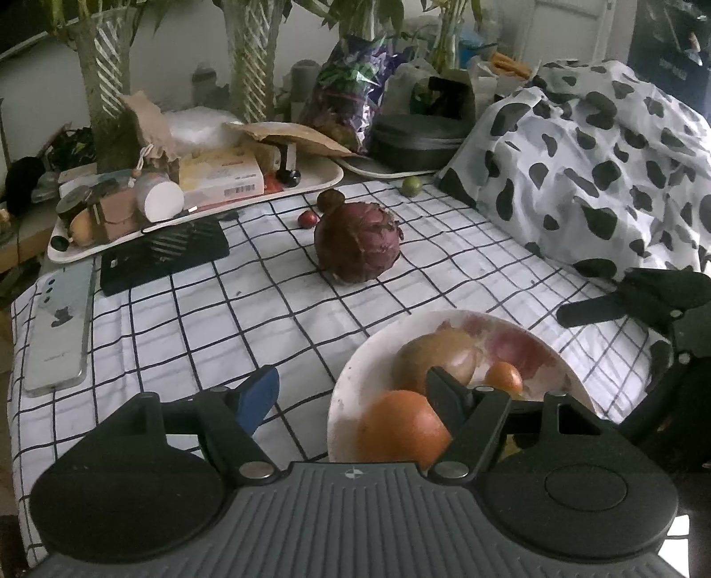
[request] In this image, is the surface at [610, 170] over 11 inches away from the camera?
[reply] yes
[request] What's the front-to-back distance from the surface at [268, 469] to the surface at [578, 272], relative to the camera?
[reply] 12.2 inches
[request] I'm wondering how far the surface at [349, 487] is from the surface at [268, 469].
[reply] 0.7 inches
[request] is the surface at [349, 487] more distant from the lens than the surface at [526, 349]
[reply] no
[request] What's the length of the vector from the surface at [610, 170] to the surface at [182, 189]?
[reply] 27.2 inches
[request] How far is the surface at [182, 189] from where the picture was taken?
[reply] 14.1 inches
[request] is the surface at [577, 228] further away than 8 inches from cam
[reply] yes
